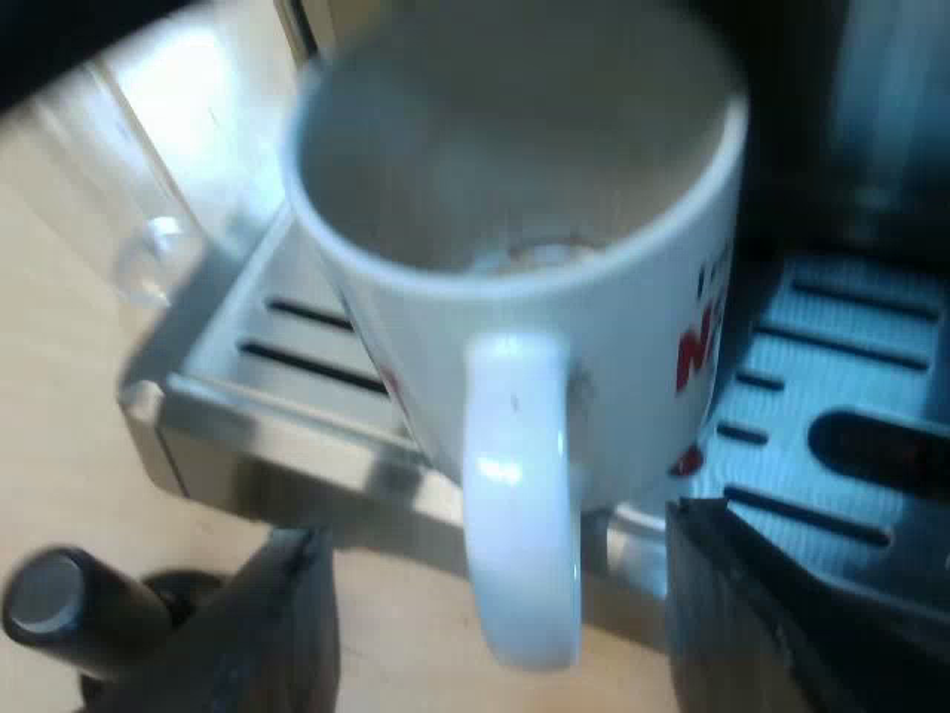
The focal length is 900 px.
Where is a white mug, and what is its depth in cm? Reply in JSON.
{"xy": [512, 171], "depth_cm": 21.9}
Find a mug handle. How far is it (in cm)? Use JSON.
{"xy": [523, 513], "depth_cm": 13.9}
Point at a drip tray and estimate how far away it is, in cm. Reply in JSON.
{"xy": [261, 416], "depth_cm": 24.9}
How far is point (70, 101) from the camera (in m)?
0.271
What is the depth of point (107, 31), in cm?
13.1
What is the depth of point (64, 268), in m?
0.369
